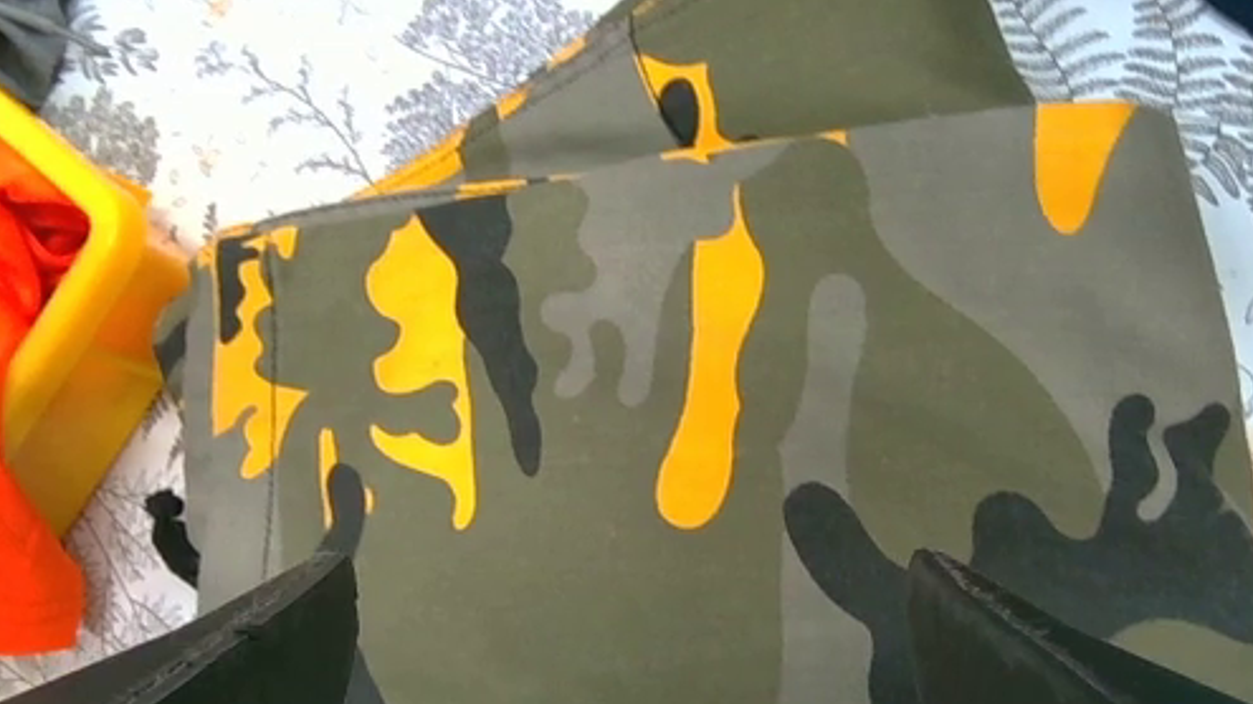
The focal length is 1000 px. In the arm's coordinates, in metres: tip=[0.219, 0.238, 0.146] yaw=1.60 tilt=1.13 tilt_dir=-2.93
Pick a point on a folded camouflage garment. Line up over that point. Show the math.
Folded camouflage garment: at (791, 490)
Spot straight below the gripper: (778, 611)
Gap right in the image ≈ 0.004 m
Gap up in the image ≈ 0.028 m
Image right, in the arm's axes = (cos(yaw), sin(yaw)) = (cos(1.60), sin(1.60)) = (-0.029, 1.000)
Image up, in the arm's axes = (-sin(yaw), cos(yaw)) = (-1.000, -0.029)
Move = gap right * image right + gap up * image up = 0.004 * (-0.029, 1.000) + 0.028 * (-1.000, -0.029) = (-0.028, 0.003) m
Target = tip + move = (0.219, 0.238) + (-0.028, 0.003) = (0.191, 0.241) m
Length of the move = sqrt((-0.028)^2 + 0.003^2) = 0.028 m
Lined up before moving (within 0.02 m)? 0.028 >= 0.02, so no
